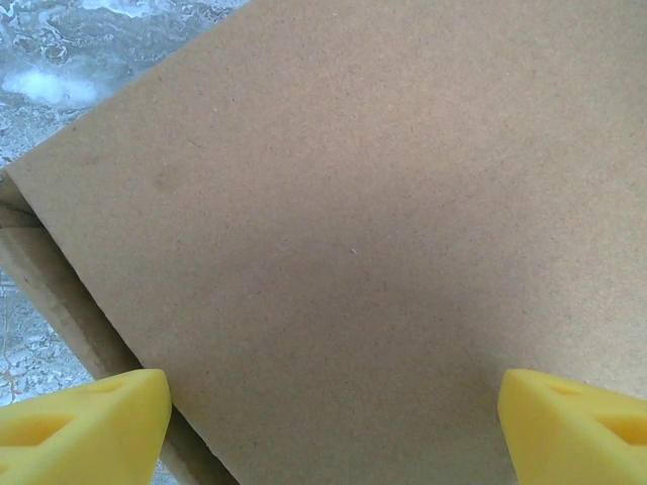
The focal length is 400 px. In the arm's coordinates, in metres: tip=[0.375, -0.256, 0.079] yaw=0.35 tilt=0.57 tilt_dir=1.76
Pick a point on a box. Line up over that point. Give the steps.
Box: at (354, 209)
Going straight down, the gripper lands at: (332, 389)
Offset right in the image ≈ 0.006 m
Offset up in the image ≈ 0.043 m
Image right, in the arm's axes = (cos(yaw), sin(yaw)) = (cos(0.35), sin(0.35)) = (0.939, 0.343)
Image up, in the arm's axes = (-sin(yaw), cos(yaw)) = (-0.343, 0.939)
Move = offset right × image right + offset up × image up = 0.006 × (0.939, 0.343) + 0.043 × (-0.343, 0.939) = (-0.009, 0.042) m
Target = tip + move = (0.375, -0.256) + (-0.009, 0.042) = (0.366, -0.214) m
Distance to move = √((-0.009)² + 0.042²) = 0.043 m
Lined up before moving (within 0.02 m)? 0.043 ≥ 0.02, so no
